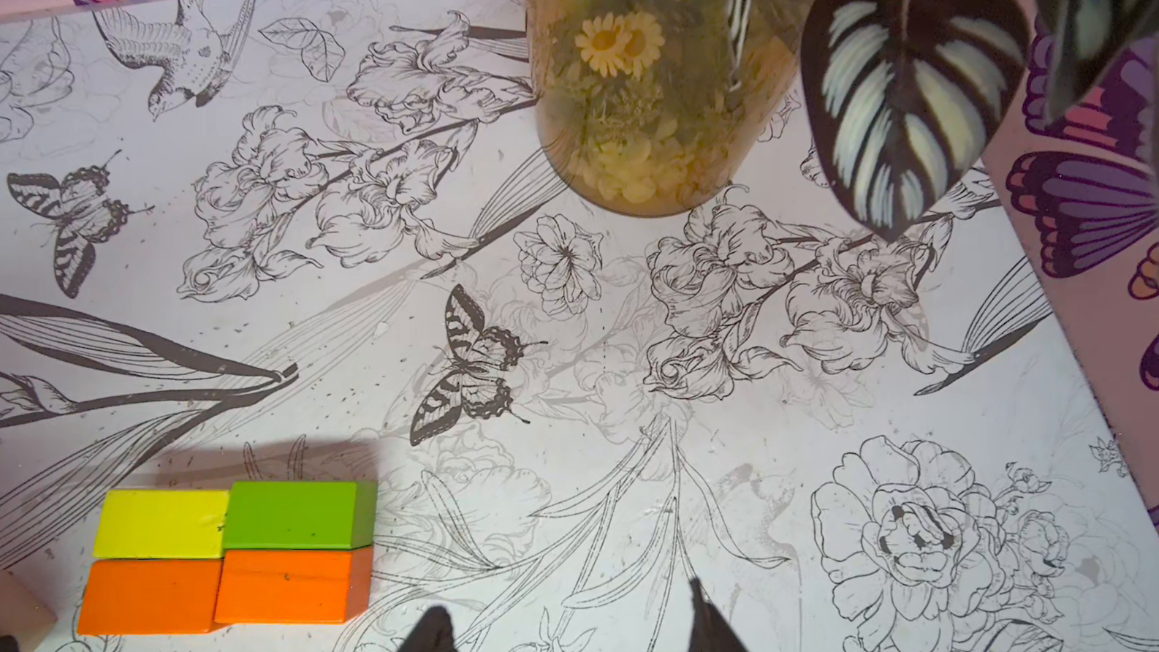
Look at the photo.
Report the longest visible dimension of the orange brick at <156, 596>. No need to be exact.
0.06 m end to end.

What's the camera's distance to the orange brick at <156, 596>? No need to be exact.
Maybe 0.23 m.

